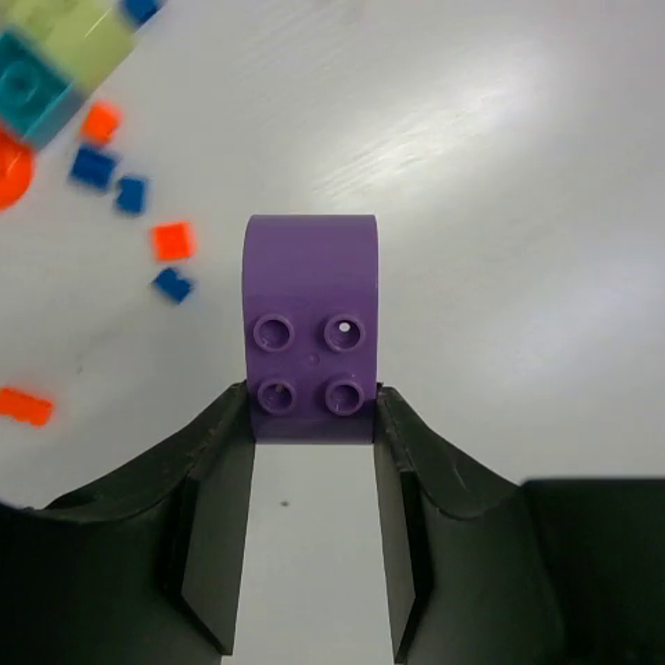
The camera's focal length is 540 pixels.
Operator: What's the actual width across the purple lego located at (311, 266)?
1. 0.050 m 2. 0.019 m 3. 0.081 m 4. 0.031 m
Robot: 4
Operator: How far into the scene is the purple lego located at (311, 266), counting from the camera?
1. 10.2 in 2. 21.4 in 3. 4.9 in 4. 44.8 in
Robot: 3
